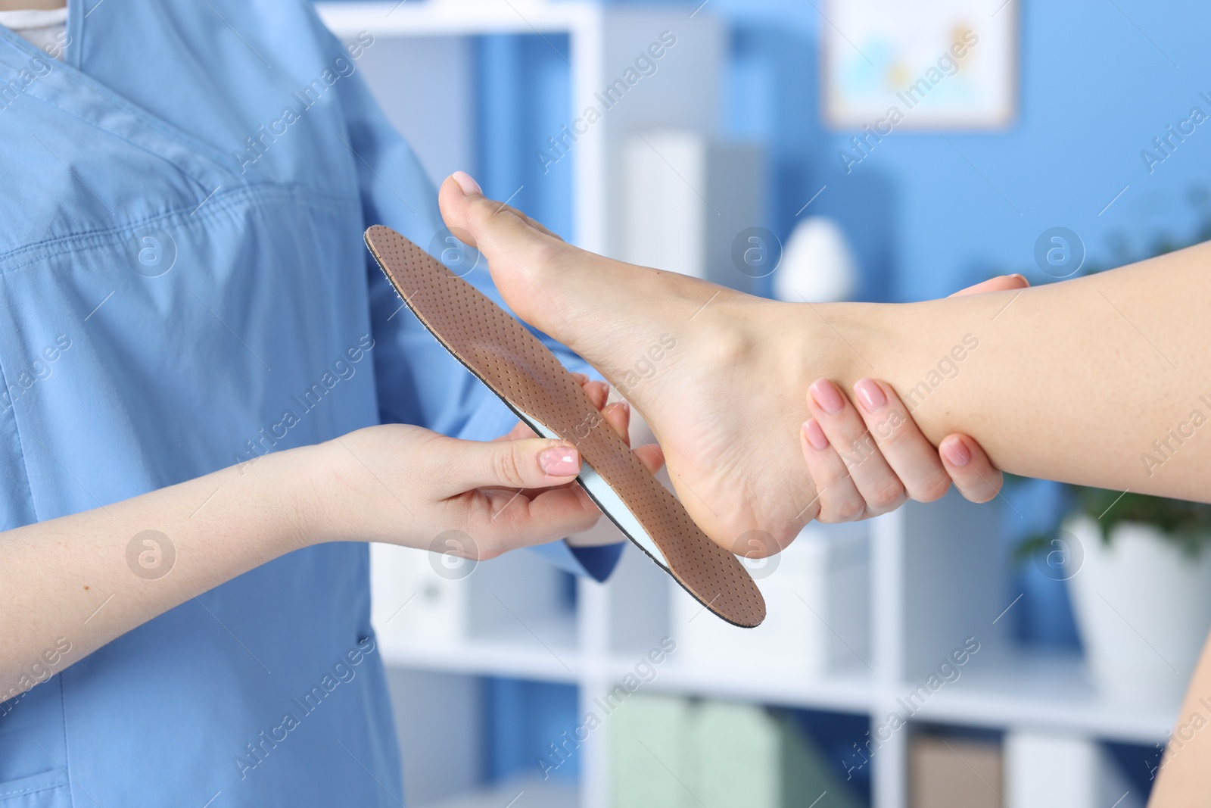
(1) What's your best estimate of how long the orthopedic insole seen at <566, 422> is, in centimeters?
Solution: 24.0
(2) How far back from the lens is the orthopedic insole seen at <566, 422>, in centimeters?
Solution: 79.7
